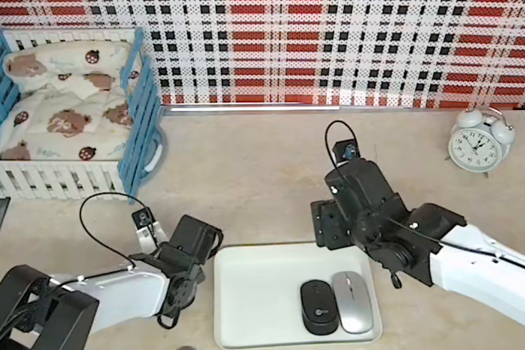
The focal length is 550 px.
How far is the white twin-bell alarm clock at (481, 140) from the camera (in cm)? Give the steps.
Physical size ~ 13.9 cm
Edges: (470, 173), (492, 108)
Apparent size = sqrt((492 - 470)**2 + (173 - 108)**2) = 69 px
Depth = focal length * physical size / apparent size = 550 * 13.9 / 69 = 110.8 cm
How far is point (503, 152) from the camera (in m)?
1.06
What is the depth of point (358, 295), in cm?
92.9
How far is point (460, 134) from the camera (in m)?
1.08
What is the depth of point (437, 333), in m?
0.91
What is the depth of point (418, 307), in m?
0.94
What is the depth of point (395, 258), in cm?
59.8
